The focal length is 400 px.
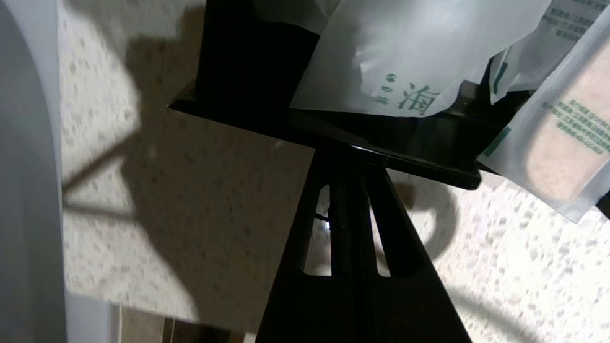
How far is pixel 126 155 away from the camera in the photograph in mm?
171

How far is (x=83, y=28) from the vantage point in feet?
0.481

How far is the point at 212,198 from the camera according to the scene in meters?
0.178

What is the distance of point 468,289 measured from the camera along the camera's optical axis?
193 mm

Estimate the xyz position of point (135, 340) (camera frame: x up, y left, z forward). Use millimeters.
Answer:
(-246, 246, 588)

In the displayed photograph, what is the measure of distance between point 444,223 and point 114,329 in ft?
1.805

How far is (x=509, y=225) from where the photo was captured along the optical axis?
0.177m

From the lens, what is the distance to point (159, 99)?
6.22 inches

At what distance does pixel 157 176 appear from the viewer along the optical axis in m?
0.175

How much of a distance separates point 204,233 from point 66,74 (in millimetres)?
85

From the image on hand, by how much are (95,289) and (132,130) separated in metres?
0.093

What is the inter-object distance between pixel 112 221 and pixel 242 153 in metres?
0.072

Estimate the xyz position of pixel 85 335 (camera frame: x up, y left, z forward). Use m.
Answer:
(-0.229, 0.307, 0.564)

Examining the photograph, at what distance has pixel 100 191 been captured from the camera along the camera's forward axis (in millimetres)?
179

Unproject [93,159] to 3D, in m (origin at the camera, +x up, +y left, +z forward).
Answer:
(0.005, 0.090, 0.173)

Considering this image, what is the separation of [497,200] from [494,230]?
0.015 metres

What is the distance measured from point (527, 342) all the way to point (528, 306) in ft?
0.079

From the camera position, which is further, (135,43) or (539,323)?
(539,323)

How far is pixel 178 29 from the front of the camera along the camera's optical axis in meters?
0.145

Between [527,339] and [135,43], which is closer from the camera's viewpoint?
[135,43]
